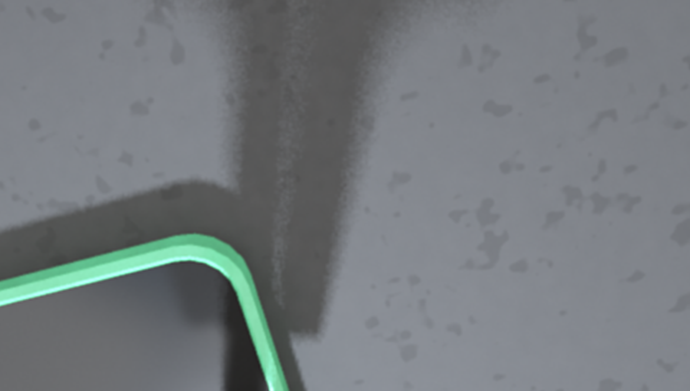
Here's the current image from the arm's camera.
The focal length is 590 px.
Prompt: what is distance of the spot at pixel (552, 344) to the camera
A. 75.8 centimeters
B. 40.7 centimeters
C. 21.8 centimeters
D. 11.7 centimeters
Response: D.

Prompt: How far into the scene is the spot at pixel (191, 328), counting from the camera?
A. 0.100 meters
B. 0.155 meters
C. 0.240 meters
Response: A.

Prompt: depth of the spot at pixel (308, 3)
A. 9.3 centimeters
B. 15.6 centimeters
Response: A.

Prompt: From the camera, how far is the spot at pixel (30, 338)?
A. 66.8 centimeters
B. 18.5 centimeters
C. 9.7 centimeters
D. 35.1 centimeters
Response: C.

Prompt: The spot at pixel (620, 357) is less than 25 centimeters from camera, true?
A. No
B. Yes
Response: B.

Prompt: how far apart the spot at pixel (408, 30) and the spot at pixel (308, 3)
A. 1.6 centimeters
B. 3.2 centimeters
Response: A.

